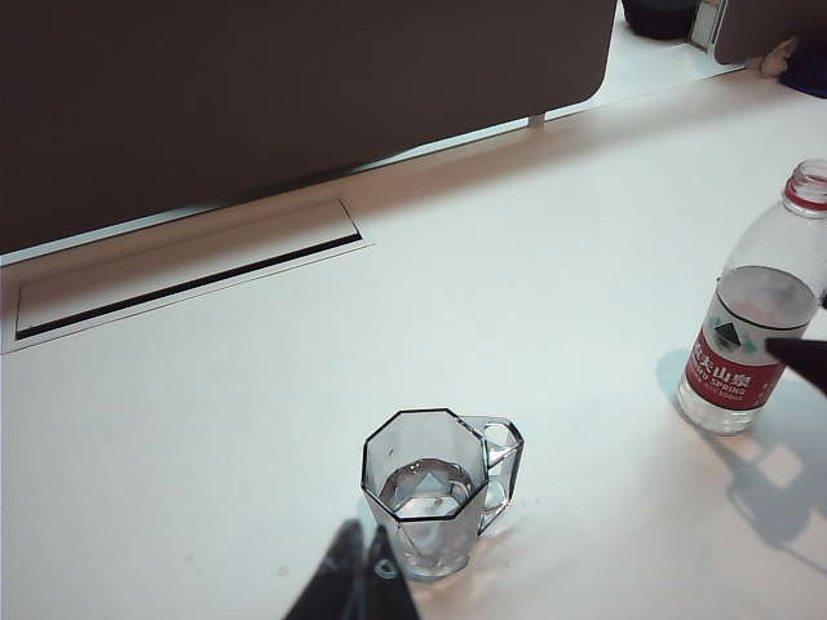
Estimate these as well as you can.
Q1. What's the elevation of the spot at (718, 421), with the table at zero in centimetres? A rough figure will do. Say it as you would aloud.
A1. Two centimetres

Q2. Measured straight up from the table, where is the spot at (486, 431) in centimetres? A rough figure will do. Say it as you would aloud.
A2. Ten centimetres

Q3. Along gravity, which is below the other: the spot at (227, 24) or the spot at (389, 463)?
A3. The spot at (389, 463)

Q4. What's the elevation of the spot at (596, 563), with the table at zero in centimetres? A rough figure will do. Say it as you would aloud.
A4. Zero centimetres

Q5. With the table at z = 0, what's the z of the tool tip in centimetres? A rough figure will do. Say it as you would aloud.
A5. Thirty-three centimetres

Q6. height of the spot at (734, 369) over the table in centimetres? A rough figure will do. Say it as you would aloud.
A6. Eight centimetres

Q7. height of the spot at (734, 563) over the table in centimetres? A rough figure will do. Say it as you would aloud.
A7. Zero centimetres

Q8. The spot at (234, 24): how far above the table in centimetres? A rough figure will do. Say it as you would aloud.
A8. Twenty-two centimetres

